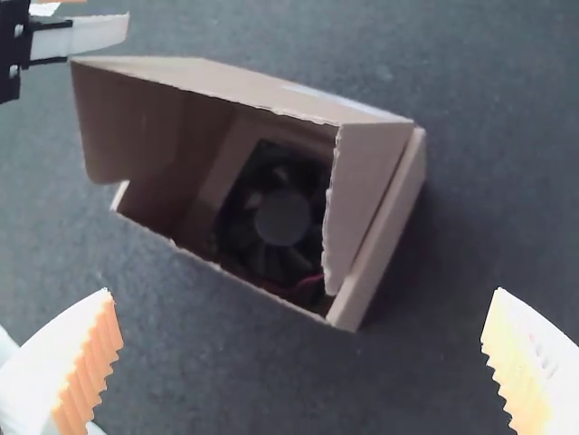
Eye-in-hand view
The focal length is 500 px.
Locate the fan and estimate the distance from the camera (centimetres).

(282, 217), 35 centimetres

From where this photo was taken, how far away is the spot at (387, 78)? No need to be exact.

40 centimetres

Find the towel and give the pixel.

I can't find the towel in this picture.

